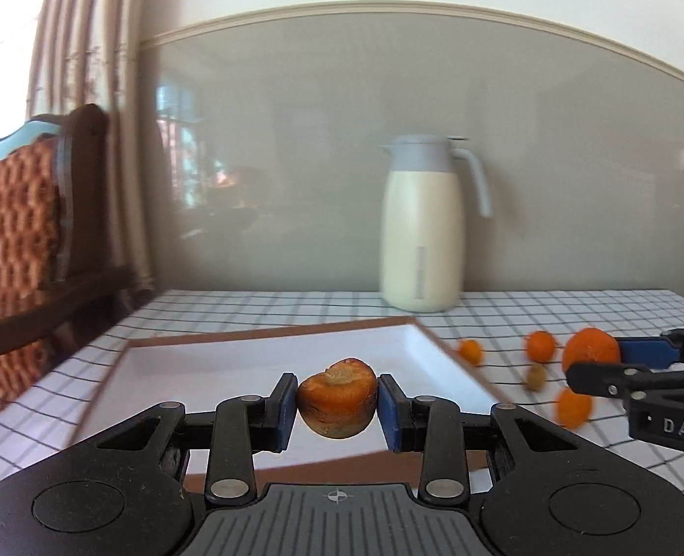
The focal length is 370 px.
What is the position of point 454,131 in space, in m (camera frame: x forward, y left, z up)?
(0.625, -0.209, 0.275)

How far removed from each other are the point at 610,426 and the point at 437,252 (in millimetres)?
349

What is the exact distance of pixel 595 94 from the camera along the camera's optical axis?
1.862 ft

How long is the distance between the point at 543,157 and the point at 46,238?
3.133 ft

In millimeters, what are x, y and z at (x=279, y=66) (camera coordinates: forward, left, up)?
(617, 119, 409)

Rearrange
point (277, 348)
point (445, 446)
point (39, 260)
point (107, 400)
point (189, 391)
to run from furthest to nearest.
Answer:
point (39, 260), point (277, 348), point (189, 391), point (107, 400), point (445, 446)

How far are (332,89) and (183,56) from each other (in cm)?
33.4

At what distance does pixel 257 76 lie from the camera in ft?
2.05

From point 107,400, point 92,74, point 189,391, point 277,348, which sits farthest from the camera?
point 92,74

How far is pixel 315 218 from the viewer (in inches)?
27.02

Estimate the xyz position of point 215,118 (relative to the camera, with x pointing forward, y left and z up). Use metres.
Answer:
(0.650, 0.250, 0.320)

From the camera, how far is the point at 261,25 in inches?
23.38

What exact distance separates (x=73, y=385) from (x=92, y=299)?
24.4 centimetres

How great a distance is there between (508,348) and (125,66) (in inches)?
33.90

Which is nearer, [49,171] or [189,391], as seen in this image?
[189,391]

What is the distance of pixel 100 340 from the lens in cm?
45.6

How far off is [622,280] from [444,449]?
855 millimetres

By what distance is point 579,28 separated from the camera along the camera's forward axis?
53.5cm

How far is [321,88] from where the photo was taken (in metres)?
0.62

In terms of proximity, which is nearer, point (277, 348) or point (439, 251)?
point (277, 348)

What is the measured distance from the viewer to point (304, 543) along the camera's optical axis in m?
0.04

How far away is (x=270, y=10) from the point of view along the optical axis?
0.58 meters

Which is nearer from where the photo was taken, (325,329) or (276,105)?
(325,329)
